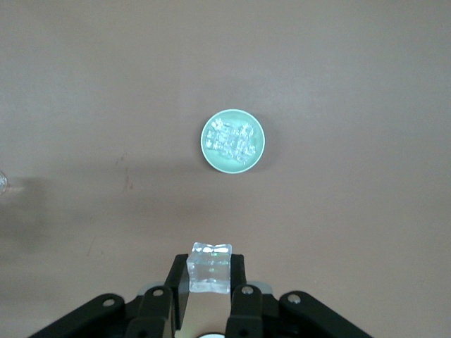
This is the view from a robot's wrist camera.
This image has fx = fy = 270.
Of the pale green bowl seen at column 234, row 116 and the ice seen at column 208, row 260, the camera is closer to the ice.
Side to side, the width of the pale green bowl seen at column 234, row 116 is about 13.5 centimeters.
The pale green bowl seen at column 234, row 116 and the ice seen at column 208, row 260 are 47.4 centimeters apart.
